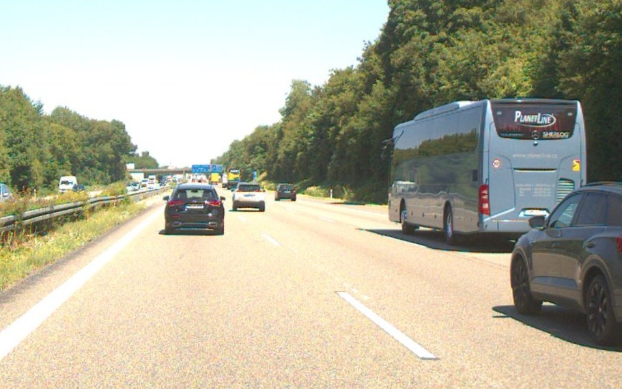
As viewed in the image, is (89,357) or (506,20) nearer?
(89,357)

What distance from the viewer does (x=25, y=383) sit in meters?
8.34

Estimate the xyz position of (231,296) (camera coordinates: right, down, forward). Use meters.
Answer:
(-1.08, 1.32, 14.94)

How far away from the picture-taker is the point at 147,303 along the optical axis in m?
13.9

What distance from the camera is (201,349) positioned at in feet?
33.3

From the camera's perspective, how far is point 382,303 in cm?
1452

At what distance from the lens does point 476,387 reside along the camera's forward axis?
855 centimetres

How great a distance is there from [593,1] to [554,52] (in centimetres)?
1277

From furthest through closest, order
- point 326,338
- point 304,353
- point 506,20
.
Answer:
point 506,20 > point 326,338 > point 304,353

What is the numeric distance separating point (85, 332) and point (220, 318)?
192 cm

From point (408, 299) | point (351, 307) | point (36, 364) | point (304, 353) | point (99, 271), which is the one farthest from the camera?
point (99, 271)

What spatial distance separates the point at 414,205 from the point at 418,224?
811 mm

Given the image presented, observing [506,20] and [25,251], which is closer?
[25,251]

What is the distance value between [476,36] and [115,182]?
24.1m

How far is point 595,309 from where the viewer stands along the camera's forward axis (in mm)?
11430

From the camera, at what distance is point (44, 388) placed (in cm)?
821

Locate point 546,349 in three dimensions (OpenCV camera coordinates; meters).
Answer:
(2.23, 1.40, 10.76)

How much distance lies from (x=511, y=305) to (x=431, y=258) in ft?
28.2

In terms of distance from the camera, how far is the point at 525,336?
1151 cm

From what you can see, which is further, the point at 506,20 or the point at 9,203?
the point at 506,20

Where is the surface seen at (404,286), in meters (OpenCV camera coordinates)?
(1.40, 1.32, 16.88)

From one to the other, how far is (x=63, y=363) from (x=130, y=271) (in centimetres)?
968

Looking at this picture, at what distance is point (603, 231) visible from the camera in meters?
11.5
